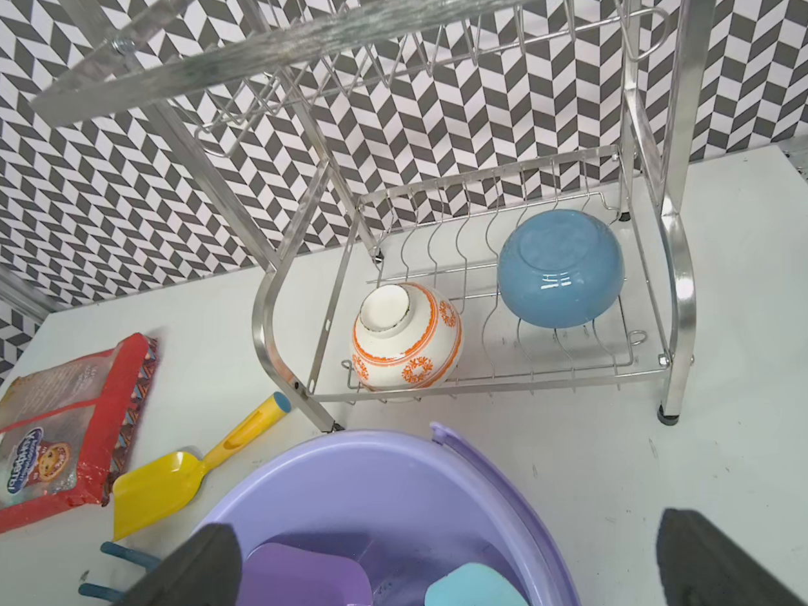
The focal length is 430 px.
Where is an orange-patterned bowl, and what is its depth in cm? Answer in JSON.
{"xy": [407, 329], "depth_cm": 36.4}
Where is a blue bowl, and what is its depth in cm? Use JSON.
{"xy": [561, 259], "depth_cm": 36.2}
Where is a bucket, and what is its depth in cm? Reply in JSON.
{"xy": [394, 501], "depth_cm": 27.4}
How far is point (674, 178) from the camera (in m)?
0.266
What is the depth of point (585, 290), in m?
0.358
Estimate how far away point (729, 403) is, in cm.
35.4
